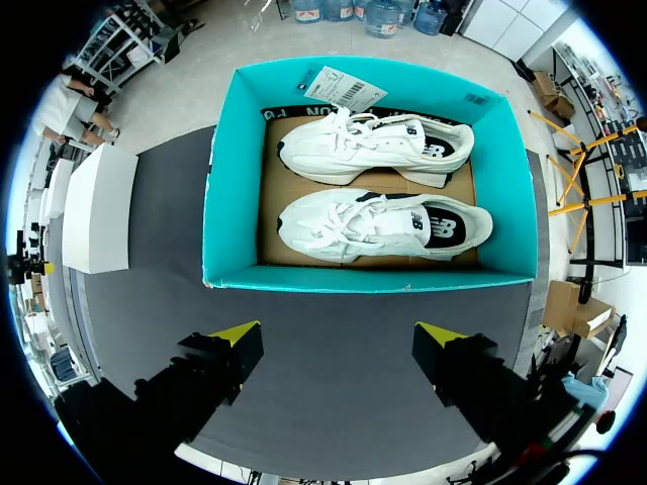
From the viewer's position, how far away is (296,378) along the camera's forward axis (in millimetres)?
345

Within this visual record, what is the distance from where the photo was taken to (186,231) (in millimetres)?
343

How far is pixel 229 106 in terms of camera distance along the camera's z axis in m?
0.196

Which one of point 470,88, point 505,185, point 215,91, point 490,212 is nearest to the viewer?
point 470,88

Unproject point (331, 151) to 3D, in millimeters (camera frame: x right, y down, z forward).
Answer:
(-10, -131, 263)

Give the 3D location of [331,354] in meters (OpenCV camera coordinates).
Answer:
(-0.014, 0.188, 0.345)

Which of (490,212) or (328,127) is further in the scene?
(490,212)

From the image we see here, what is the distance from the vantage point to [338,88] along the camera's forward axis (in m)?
0.250

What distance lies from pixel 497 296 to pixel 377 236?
32.4cm

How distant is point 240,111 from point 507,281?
1.332 ft

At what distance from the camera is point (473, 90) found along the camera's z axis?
199 mm

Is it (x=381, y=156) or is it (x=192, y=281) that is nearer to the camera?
(x=381, y=156)

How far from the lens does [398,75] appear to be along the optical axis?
0.690 feet

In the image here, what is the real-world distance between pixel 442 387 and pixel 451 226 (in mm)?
267

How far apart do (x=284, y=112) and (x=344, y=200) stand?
0.692ft

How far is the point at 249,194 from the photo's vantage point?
290 mm

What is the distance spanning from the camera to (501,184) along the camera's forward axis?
25.0 cm

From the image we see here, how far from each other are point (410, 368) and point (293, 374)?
224 millimetres

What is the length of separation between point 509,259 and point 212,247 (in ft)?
1.296

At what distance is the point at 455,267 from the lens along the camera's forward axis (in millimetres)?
331

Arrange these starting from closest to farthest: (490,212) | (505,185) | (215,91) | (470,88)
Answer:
(470,88), (505,185), (490,212), (215,91)

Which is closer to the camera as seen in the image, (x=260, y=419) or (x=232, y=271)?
(x=232, y=271)

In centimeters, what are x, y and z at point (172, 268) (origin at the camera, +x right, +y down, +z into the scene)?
(-34.8, 4.1, 34.4)
